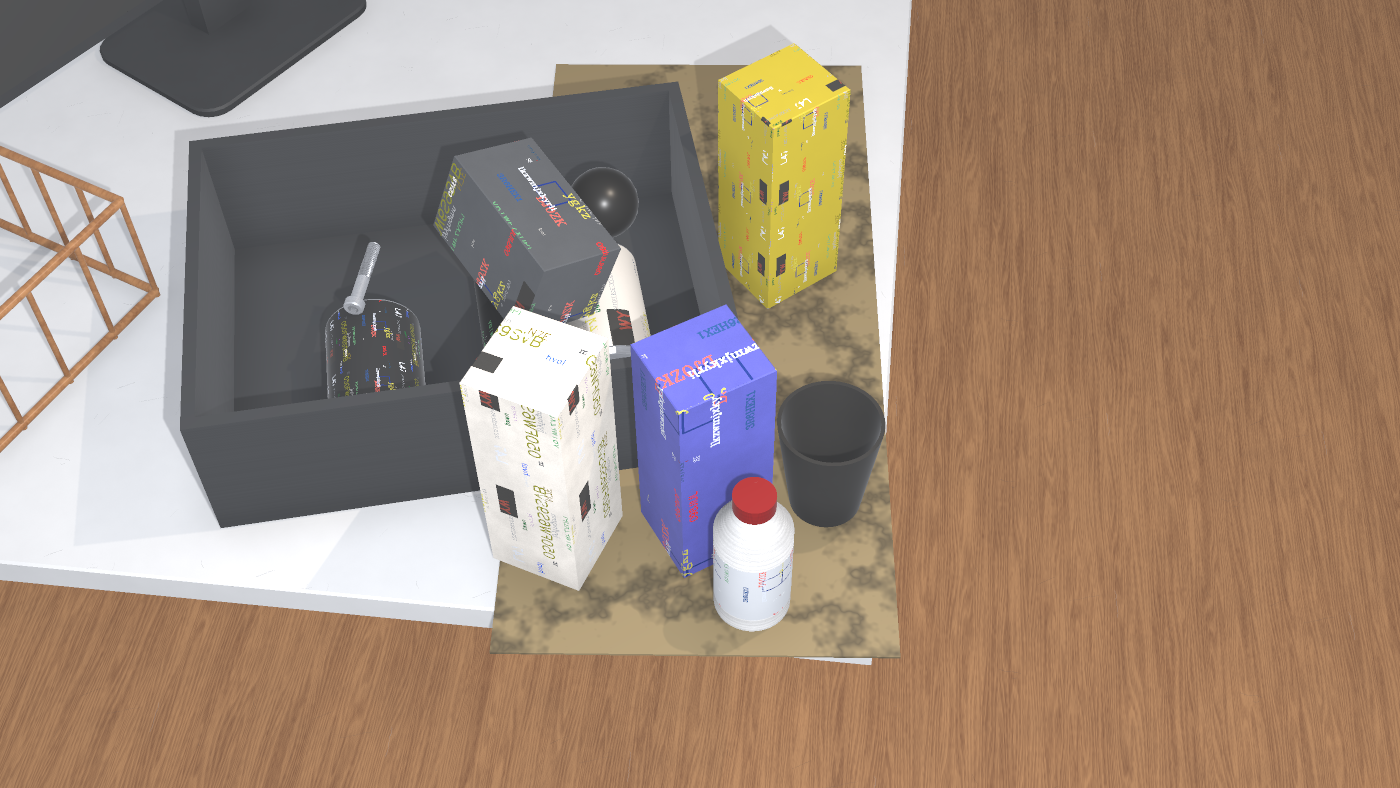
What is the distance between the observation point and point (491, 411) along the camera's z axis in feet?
3.494

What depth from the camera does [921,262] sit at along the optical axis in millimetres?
2501

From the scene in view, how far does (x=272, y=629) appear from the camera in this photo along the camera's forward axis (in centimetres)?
210.5

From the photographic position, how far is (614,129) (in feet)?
4.538

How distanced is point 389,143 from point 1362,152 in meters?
1.856

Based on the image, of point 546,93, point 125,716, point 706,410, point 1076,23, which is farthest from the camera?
point 1076,23

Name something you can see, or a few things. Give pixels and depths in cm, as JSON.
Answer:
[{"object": "ball", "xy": [609, 198], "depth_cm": 128.2}, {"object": "box", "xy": [699, 427], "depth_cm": 107.4}]

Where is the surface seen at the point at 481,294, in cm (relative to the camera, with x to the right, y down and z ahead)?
(-17.1, -7.8, 128.4)

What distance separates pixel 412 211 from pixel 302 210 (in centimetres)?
9.2

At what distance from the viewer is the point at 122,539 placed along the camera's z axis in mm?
1231

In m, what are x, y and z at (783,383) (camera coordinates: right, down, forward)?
(0.067, -0.008, 1.317)

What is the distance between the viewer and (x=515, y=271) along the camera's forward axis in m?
1.202

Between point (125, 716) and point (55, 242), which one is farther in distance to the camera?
point (125, 716)

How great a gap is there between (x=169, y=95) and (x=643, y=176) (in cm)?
46.7

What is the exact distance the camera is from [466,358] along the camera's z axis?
1333 mm

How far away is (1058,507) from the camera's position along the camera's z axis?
87.11 inches

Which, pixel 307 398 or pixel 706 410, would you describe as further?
pixel 307 398

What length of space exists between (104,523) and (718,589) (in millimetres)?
471
